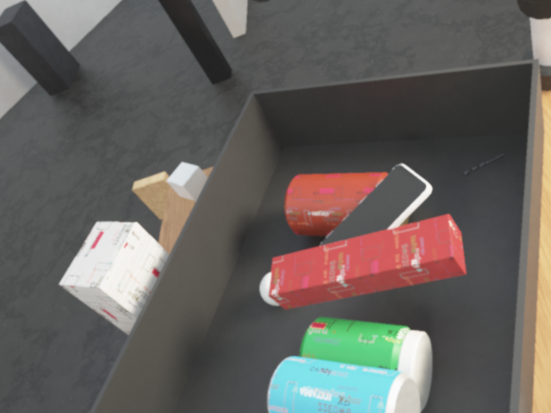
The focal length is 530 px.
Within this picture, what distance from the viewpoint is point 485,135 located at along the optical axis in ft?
2.31

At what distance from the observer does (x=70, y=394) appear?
190.5cm

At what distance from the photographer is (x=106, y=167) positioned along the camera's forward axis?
274.7 centimetres

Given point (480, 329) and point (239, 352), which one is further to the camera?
point (239, 352)

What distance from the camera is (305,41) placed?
2720 millimetres

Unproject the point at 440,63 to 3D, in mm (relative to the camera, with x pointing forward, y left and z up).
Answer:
(2174, -701, 608)

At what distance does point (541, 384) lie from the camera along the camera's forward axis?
495mm

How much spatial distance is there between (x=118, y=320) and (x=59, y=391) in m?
1.48

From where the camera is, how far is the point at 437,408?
0.52 metres

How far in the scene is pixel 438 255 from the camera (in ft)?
1.56

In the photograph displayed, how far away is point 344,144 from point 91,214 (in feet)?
6.51

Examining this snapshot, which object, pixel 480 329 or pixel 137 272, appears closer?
pixel 480 329

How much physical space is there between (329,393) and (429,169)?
14.85 inches

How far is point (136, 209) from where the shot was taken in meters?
2.42

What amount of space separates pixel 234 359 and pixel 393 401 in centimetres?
28.4

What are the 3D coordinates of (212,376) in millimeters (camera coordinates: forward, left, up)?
(655, 77, -208)

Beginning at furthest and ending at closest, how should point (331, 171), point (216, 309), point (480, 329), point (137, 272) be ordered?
point (331, 171), point (216, 309), point (137, 272), point (480, 329)

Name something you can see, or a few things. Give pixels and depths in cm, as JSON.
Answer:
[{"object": "block", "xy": [187, 181], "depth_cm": 85.7}, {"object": "box", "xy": [369, 264], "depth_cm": 51.3}, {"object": "can", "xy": [346, 405], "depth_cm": 43.0}, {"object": "phone", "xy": [383, 206], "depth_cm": 58.6}]
